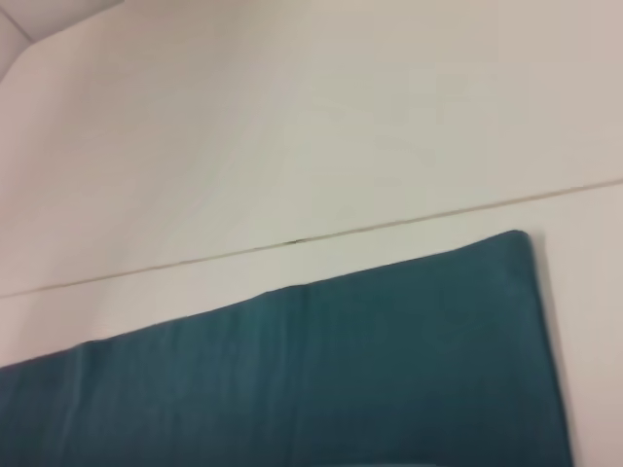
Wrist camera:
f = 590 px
### Range to the point at 144,21?
approx. 0.923 meters

### Tell me the distance from the viewpoint to the point at 132,368.
approx. 0.453 meters

### When you look at this photo, can you tell me which of the two, the point at 192,331 or the point at 528,414, is positioned farther away from the camera that took it?
the point at 192,331

### What distance is the point at 111,294 from the camera at?
approx. 0.528 meters

### Which is farther out, the point at 23,361 or the point at 20,47?
the point at 20,47

